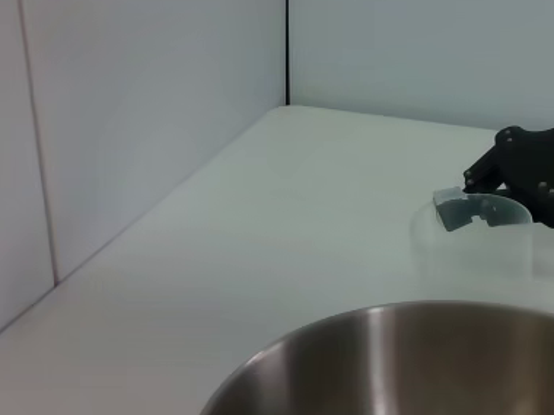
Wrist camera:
what depth is pixel [231, 354] at
53.1 cm
How far from the camera would you say the bowl at [489, 399] is?
40.5 cm
Pixel [347, 163] or pixel [282, 273], which one's closer?
pixel [282, 273]
Give the depth of pixel [360, 98] relative to the camera.
89.4 cm
How far away does pixel [436, 139] sit from the point where this was shot?
82.4 cm
Say how far pixel [436, 139] is from pixel [347, 163].
10.3 cm
Find the distance between pixel [400, 74] and the camera.
86.7 cm
How far away does pixel [464, 128] sit from the point where this was shot?
84.5 cm
